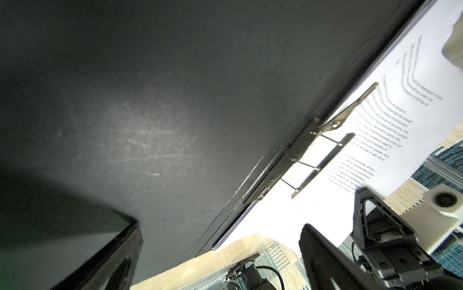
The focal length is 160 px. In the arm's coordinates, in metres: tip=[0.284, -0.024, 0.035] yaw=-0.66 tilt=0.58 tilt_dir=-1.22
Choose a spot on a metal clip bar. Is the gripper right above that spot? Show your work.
Metal clip bar: pixel (323, 163)
Spot straight below the gripper: (205, 197)
Gap right in the picture ~ 0.113 m
Gap up in the picture ~ -0.016 m, ignoring height (the point only appears above the landing spot because of the viewpoint)
Picture right, in the arm's axes = (cos(yaw), sin(yaw)) = (cos(-0.66), sin(-0.66)) = (0.790, -0.613)
Picture up, in the arm's axes = (-sin(yaw), cos(yaw)) = (0.613, 0.790)
Move = gap right * picture right + gap up * picture up = 0.113 * (0.790, -0.613) + (-0.016) * (0.613, 0.790) = (0.079, -0.082) m
Goal = tip + move = (0.284, -0.024) + (0.079, -0.082) = (0.363, -0.106) m
Distance to move = sqrt(0.079**2 + (-0.082)**2) = 0.114 m
Lined up (within 0.02 m)? 0.114 >= 0.02, so no
